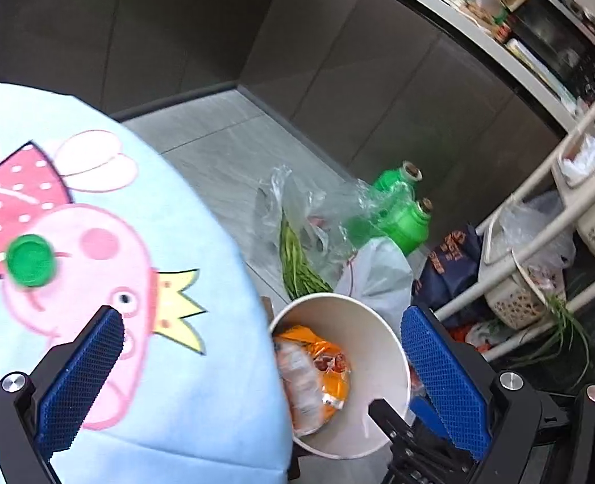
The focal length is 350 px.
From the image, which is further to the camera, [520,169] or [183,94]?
[183,94]

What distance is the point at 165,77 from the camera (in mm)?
1033

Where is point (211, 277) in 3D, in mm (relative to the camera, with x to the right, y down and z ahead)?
(-61, 26, 244)

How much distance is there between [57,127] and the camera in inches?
9.78

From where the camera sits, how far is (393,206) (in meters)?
0.887

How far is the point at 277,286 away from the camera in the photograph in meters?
0.963

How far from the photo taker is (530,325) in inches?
27.33

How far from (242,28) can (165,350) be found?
1280 mm

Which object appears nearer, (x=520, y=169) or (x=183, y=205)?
(x=183, y=205)

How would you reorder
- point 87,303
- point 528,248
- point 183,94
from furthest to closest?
point 183,94, point 528,248, point 87,303

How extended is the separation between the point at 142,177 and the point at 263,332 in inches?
6.22

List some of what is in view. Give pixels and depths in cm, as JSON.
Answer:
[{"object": "green cap", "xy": [31, 260], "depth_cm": 18.1}]

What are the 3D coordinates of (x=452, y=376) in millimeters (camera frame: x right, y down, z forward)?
(41, 36, 82)

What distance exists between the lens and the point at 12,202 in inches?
7.64

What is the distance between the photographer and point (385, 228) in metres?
0.893

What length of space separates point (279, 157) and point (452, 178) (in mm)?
641

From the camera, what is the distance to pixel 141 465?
0.502 ft

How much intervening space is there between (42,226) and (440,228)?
1.276 m
